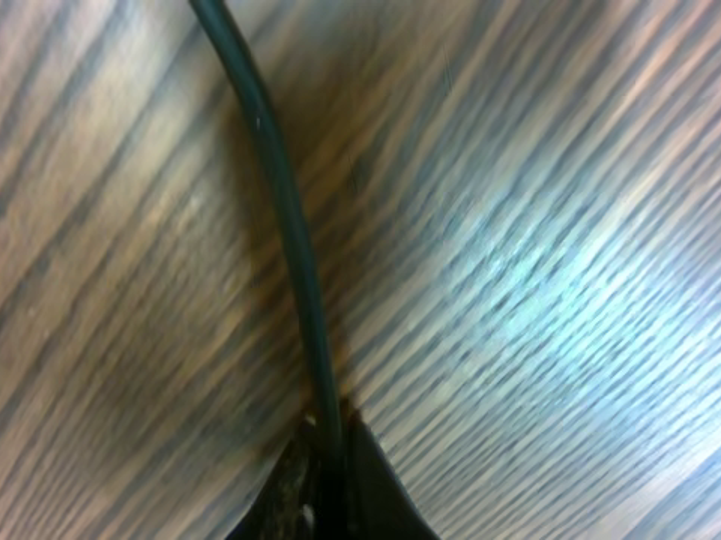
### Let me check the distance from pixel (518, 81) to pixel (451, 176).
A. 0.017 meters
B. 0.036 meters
A

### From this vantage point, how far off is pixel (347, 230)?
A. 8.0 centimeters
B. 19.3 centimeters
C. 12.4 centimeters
A

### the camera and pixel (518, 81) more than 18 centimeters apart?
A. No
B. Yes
A

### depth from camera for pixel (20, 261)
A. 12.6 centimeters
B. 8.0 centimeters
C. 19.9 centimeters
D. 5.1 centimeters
B

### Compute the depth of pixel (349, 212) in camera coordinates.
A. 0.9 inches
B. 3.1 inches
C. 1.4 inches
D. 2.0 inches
B

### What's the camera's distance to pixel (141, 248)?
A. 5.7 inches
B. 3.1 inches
B

